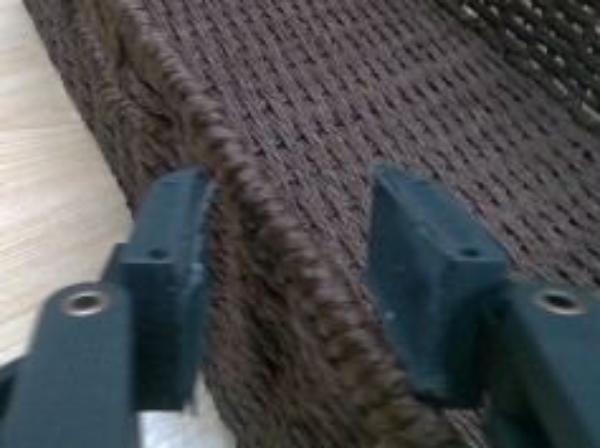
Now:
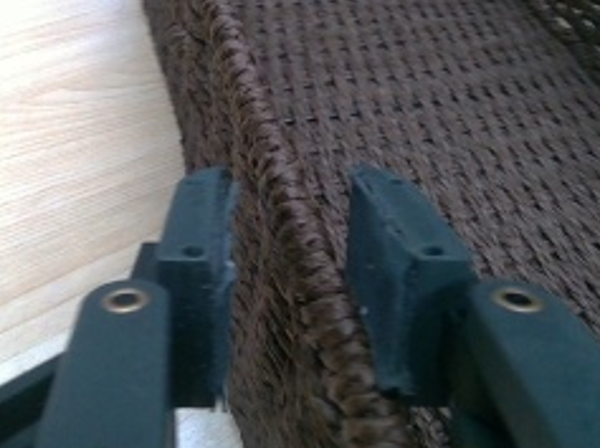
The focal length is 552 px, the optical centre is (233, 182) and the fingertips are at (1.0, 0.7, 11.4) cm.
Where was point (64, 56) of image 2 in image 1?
out of view
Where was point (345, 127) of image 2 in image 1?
[294, 154]
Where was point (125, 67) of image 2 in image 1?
[56, 104]
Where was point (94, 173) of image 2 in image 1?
[14, 222]
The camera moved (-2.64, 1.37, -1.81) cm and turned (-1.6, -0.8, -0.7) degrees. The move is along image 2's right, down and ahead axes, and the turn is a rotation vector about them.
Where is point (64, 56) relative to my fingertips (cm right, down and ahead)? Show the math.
Same point in image 1: out of view, so can't triangulate
Depth by eye ≈ 30.5 cm
Right of the camera = (x − centre x) × depth ÷ focal length = (64 − 233) × 30.5 ÷ 552 = -9.3 cm
Down from the camera = (y − centre y) × depth ÷ focal length = (56 − 182) × 30.5 ÷ 552 = -7.0 cm
Offset = (right, down, depth) − fingertips = (-9.3, -7.0, 30.5) − (1.0, 0.7, 11.4) = (-10.3, -7.7, 19.1) cm
Would the fingertips close on that exact spot? no
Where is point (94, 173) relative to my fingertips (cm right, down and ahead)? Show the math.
Same point in image 1: (14, 222)
Lens distortion: small
With the camera's turn undone = (14, 222) rotated by (1.6, 0.8, 0.7) degrees = (23, 204)
Parallax in x = 23 − 94 = -71 px
Pixels from centre = 23 − 233 = -210 px
Depth = (focal length × move right − pixels from centre × move ahead) ÷ parallax = (552 × (-2.64) − (-210) × (-1.81)) ÷ (-71) = (-1457.28 − 380.1) ÷ (-71) = -1837.38 ÷ (-71) = 25.9 cm
Right of the camera = (x − centre x) × depth ÷ focal length = (94 − 233) × 25.9 ÷ 552 = -6.5 cm
Down from the camera = (y − centre y) × depth ÷ focal length = (173 − 182) × 25.9 ÷ 552 = -0.4 cm
Offset = (right, down, depth) − fingertips = (-6.5, -0.4, 25.9) − (1.0, 0.7, 11.4) = (-7.5, -1.1, 14.5) cm
Would the fingertips close on that exact spot? no
